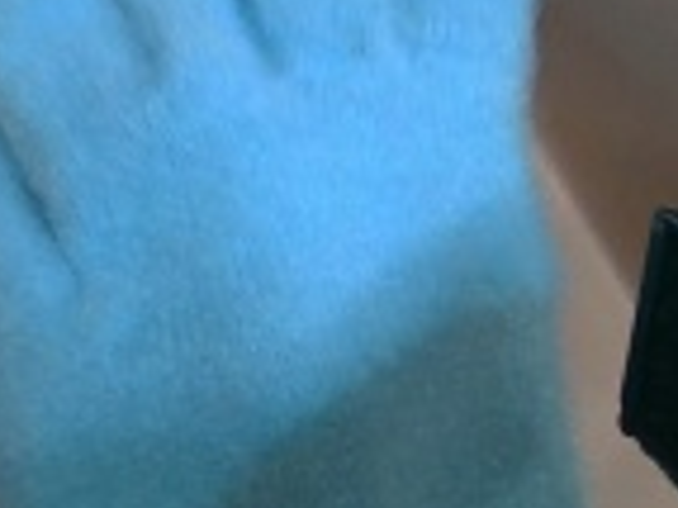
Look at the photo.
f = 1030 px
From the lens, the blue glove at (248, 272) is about 116 mm away.
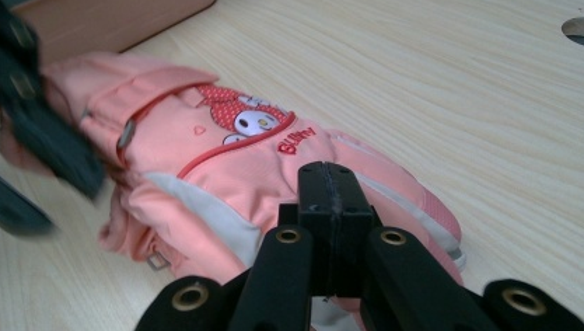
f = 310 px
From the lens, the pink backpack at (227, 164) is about 93 mm away.
